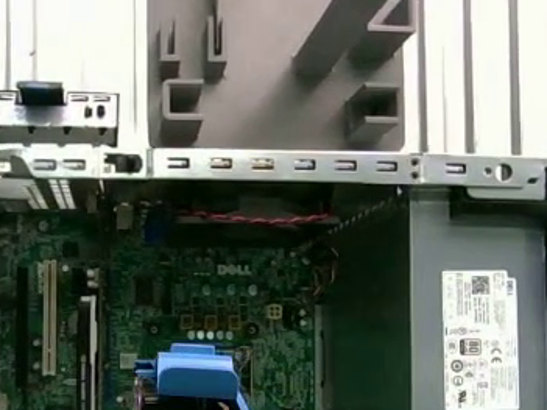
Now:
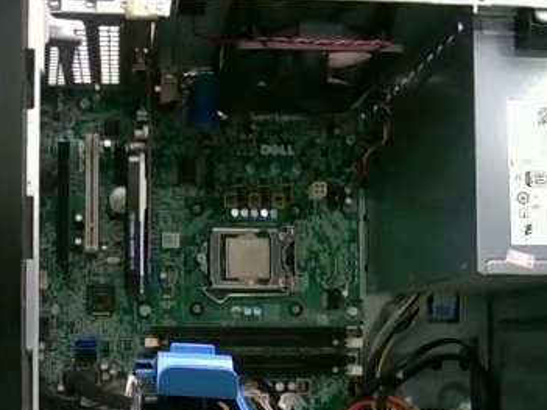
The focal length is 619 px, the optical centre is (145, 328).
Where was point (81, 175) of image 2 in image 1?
[40, 298]
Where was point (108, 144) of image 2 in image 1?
[66, 268]
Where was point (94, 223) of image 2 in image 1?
[51, 348]
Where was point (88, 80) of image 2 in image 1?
[44, 207]
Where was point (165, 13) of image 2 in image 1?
[108, 180]
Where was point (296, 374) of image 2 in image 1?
out of view
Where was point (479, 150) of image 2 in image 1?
[414, 319]
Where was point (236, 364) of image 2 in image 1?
out of view
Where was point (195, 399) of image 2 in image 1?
on the gripper
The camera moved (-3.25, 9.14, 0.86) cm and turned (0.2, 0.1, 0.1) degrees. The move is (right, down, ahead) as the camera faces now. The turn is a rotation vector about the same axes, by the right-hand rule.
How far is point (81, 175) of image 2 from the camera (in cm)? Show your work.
Same point in image 1: (40, 298)
Lens distortion: small
With the camera's turn undone = (40, 298) rotated by (-0.2, -0.1, -0.1) degrees = (39, 300)
Shift in y = 300 - 175 = 125 px
Pixels from centre = 300 - 328 = -28 px
Depth = (focal length × move down - pixels from centre × move ahead) / shift = (619 × 9.14 - (-28) × 0.86) / 125 = (5657.66 - (-24.08)) / 125 = 5681.74 / 125 = 45.5 cm
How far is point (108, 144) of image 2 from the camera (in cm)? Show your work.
Same point in image 1: (66, 268)
Lens distortion: small
With the camera's turn undone = (66, 268) rotated by (-0.2, -0.1, -0.1) degrees = (65, 270)
Shift in y = 270 - 144 = 126 px
Pixels from centre = 270 - 328 = -58 px
Depth = (focal length × move down - pixels from centre × move ahead) / shift = (619 × 9.14 - (-58) × 0.86) / 126 = (5657.66 - (-49.88)) / 126 = 5707.54 / 126 = 45.3 cm
